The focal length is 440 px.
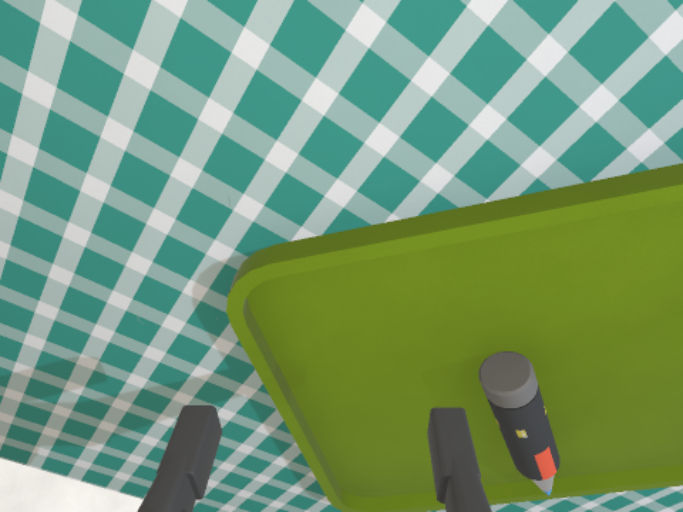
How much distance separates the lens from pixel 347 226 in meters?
0.133

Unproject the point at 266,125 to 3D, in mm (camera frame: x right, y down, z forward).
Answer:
(-20, -34, 116)

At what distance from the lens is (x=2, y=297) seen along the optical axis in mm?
154

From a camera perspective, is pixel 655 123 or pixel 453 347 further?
pixel 453 347

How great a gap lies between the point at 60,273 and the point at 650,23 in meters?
0.180

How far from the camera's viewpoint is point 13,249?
0.464 ft

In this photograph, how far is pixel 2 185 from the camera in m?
0.128

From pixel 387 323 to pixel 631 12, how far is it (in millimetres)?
108

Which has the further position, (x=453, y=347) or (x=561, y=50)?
(x=453, y=347)

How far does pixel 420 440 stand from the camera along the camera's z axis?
195 mm

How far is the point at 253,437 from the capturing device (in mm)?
201

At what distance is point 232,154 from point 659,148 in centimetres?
11.5

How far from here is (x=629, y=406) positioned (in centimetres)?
17.8

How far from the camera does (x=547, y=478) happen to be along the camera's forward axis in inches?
6.95

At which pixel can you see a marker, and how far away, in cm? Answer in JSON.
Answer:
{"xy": [521, 416], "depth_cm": 15.2}

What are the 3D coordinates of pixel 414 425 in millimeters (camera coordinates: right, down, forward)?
(32, 73, 189)

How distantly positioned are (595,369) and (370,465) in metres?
0.109

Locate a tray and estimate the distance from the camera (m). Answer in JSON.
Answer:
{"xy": [594, 310], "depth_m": 0.147}

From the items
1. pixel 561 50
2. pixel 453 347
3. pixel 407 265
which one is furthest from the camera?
pixel 453 347
